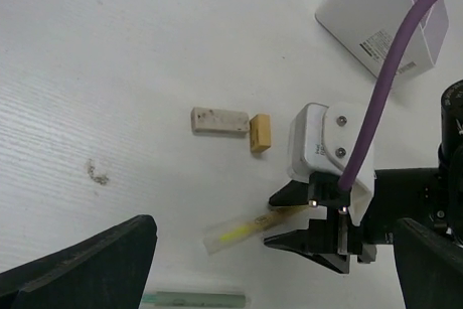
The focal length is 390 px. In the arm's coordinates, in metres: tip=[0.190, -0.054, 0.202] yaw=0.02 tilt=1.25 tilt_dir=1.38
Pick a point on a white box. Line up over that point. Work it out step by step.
White box: at (363, 12)
Spot straight below the gripper: (149, 264)
Offset right in the picture ≈ 0.191 m
Offset up in the picture ≈ 0.283 m
Picture right, in the arm's axes = (cos(yaw), sin(yaw)) = (cos(0.02), sin(0.02)) = (1.000, 0.020)
Picture up, in the arm's axes = (-sin(yaw), cos(yaw)) = (-0.020, 1.000)
Move = offset right × picture right + offset up × picture up = 0.191 × (1.000, 0.020) + 0.283 × (-0.020, 1.000) = (0.185, 0.287) m
New position = tip + move = (0.190, -0.054) + (0.185, 0.287) = (0.375, 0.233) m
Length of the move = √(0.185² + 0.287²) = 0.341 m
Lined up to begin with (within 0.02 m)? 0.341 ≥ 0.02, so no
